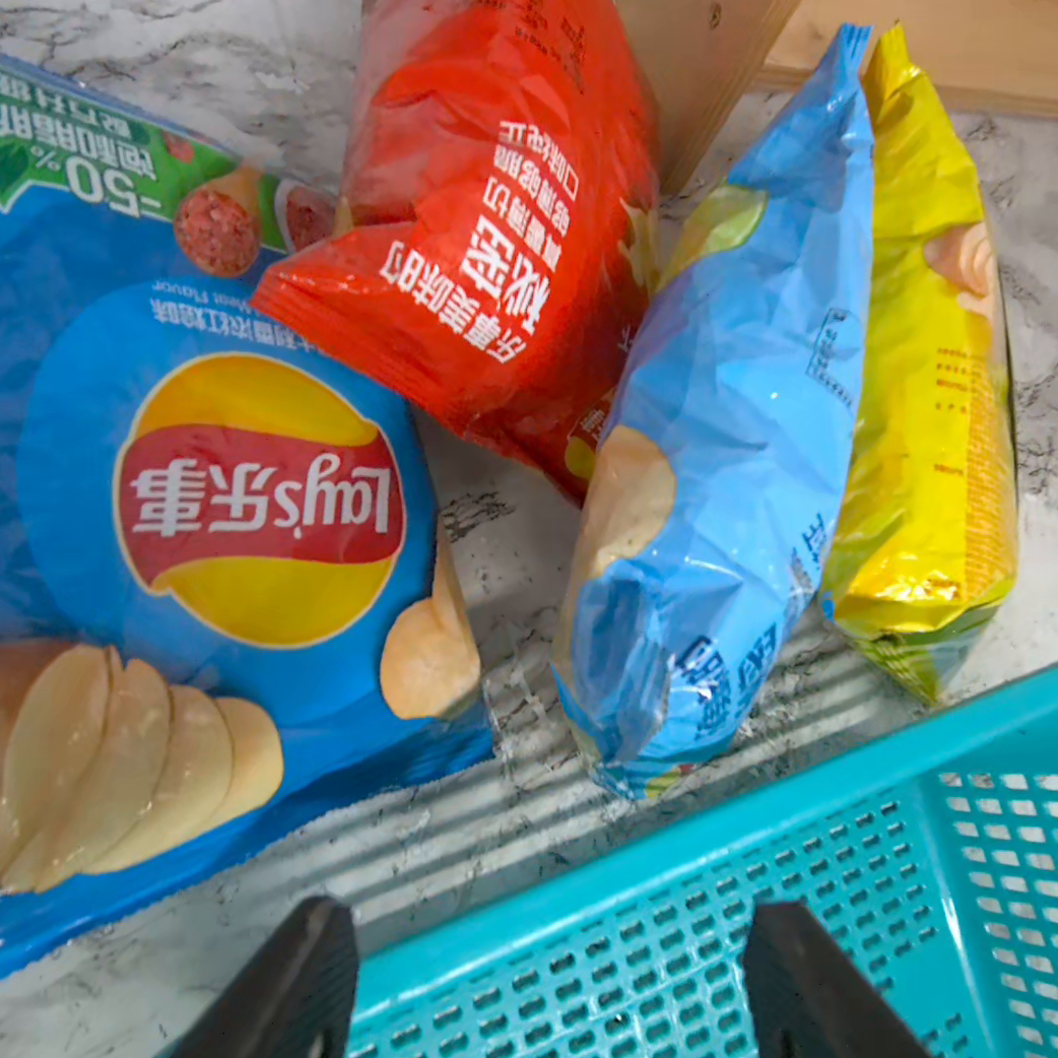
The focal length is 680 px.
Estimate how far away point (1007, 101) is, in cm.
32.9
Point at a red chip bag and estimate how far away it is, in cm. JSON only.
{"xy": [474, 285], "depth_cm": 19.1}
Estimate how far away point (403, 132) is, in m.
0.190
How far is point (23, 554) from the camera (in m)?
0.148
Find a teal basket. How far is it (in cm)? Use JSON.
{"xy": [1016, 856], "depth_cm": 29.2}
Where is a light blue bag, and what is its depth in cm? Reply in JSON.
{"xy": [725, 450], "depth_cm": 16.9}
